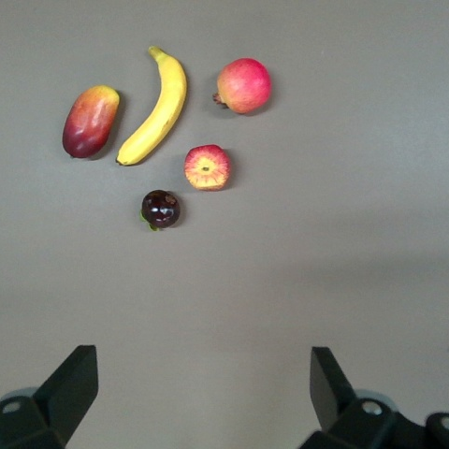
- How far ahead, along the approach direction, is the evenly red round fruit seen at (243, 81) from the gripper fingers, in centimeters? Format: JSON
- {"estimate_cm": 36.4}
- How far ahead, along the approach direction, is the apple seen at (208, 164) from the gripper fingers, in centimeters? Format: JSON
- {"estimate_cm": 37.8}
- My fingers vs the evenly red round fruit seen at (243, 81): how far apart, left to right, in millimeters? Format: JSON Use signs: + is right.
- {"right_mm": 34}
